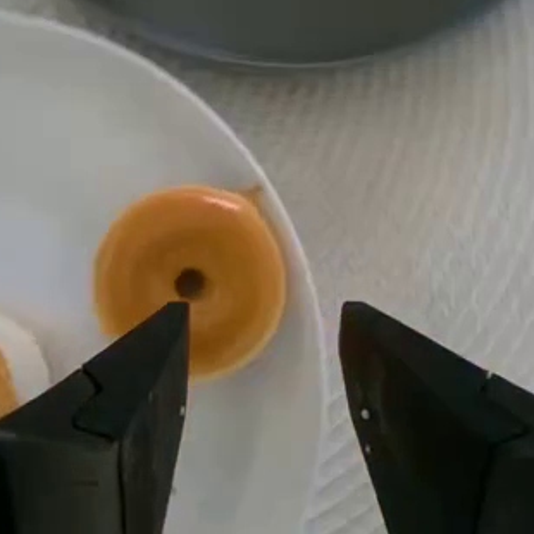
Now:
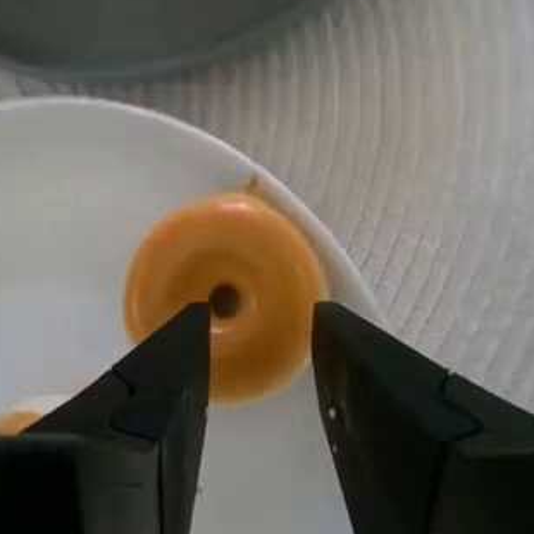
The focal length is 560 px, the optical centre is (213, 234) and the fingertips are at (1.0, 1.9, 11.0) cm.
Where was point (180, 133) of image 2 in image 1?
[199, 116]
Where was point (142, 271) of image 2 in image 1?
[120, 235]
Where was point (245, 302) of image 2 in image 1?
[210, 290]
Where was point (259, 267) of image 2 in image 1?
[235, 265]
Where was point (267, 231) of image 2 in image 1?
[253, 237]
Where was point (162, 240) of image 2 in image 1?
[148, 212]
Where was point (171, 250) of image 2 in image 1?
[154, 223]
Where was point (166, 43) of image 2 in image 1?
[216, 35]
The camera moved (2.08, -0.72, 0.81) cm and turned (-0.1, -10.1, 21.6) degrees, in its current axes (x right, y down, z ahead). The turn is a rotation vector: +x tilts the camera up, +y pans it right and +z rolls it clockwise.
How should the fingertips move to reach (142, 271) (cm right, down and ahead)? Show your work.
In image 1: (120, 235)
Lens distortion: small
Without the rotation = (120, 235) rotated by (0.1, 10.1, -21.6) degrees = (224, 249)
Disparity in x = 224 − 142 = 82 px
Pixels from centre = 224 − 213 = 11 px
Depth = (focal length × move right − pixels from centre × move ahead) / disparity = (560 × 2.08 − 11 × 0.81) / 82 = (1164.8 − 8.91) / 82 = 1155.89 / 82 = 14.1 cm
Right of the camera = (x − centre x) × depth / focal length = (142 − 213) × 14.1 / 560 = -1.8 cm
Down from the camera = (y − centre y) × depth / focal length = (271 − 234) × 14.1 / 560 = 0.9 cm
From the fingertips = (right, down, depth) − fingertips = (-1.8, 0.9, 14.1) − (1.0, 1.9, 11.0) = (-2.8, -1.0, 3.1) cm
Between the fingers? no
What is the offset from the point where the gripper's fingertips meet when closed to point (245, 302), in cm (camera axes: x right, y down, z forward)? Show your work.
In image 1: (210, 290)
Lens distortion: small
Without the rotation = (210, 290) rotated by (0.1, 10.1, -21.6) degrees = (329, 268)
Disparity in x = 329 − 245 = 84 px
Pixels from centre = 329 − 213 = 116 px
Depth = (focal length × move right − pixels from centre × move ahead) / disparity = (560 × 2.08 − 116 × 0.81) / 84 = (1164.8 − 93.96) / 84 = 1070.84 / 84 = 12.7 cm
Right of the camera = (x − centre x) × depth / focal length = (245 − 213) × 12.7 / 560 = 0.7 cm
Down from the camera = (y − centre y) × depth / focal length = (302 − 234) × 12.7 / 560 = 1.5 cm
From the fingertips = (right, down, depth) − fingertips = (0.7, 1.5, 12.7) − (1.0, 1.9, 11.0) = (-0.3, -0.4, 1.7) cm
Between the fingers? no
